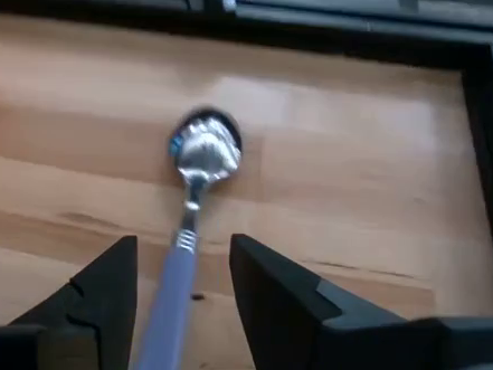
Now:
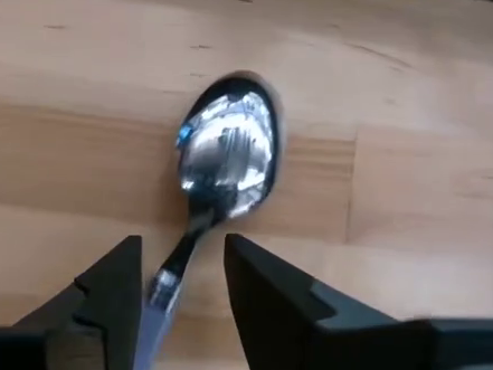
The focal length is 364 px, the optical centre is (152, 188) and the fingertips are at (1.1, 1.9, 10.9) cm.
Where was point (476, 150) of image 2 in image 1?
[363, 147]
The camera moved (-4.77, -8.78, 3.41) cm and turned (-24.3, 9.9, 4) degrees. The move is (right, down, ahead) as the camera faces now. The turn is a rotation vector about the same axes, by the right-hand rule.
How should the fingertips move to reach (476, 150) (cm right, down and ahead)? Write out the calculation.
Same point in image 1: (363, 147)
Lens distortion: small
Corrected for the turn = (363, 147) rotated by (24.3, -9.9, -4) degrees = (301, -31)
Shift in y = -31 − 150 = -181 px
Pixels from centre = -31 − 188 = -219 px
Depth = (focal length × move down − pixels from centre × move ahead) ÷ shift = (364 × (-8.78) − (-219) × 3.41) ÷ (-181) = (-3195.92 − (-746.79)) ÷ (-181) = -2449.13 ÷ (-181) = 13.5 cm
Right of the camera ≈ 12.2 cm
Down from the camera ≈ -1.4 cm
Offset = (right, down, depth) − fingertips = (12.2, -1.4, 13.5) − (1.1, 1.9, 10.9) = (11.1, -3.3, 2.6) cm
Would closing now pinch that exact spot? no
